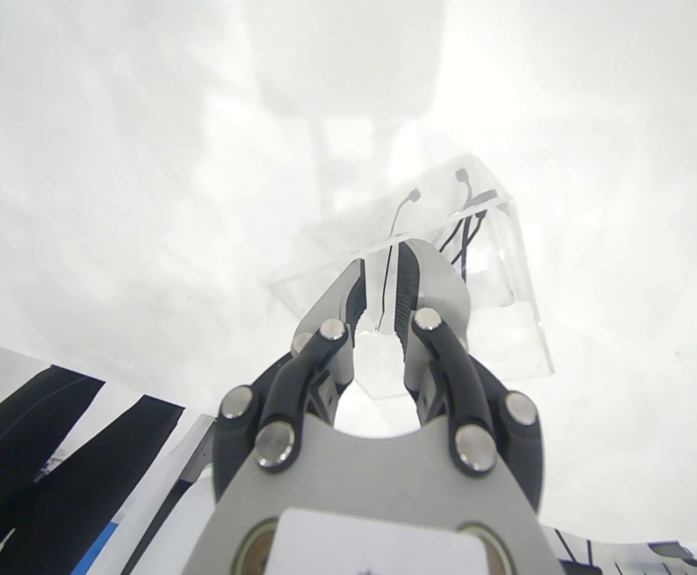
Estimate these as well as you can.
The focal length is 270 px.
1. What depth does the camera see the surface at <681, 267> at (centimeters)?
Maybe 10.8cm.
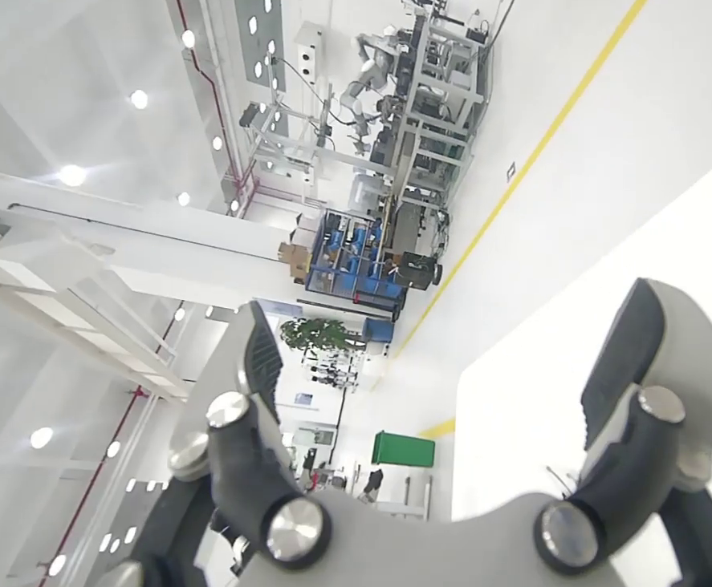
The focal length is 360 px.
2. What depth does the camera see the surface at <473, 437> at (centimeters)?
Maybe 68.1cm.
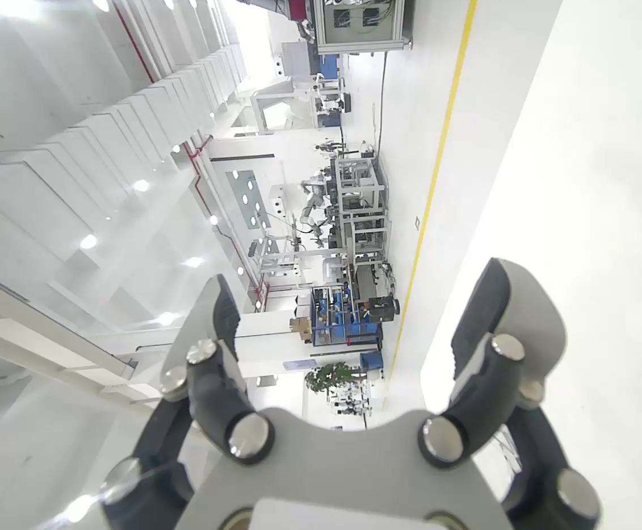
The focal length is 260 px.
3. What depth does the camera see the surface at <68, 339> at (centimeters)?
Maybe 377.8cm.
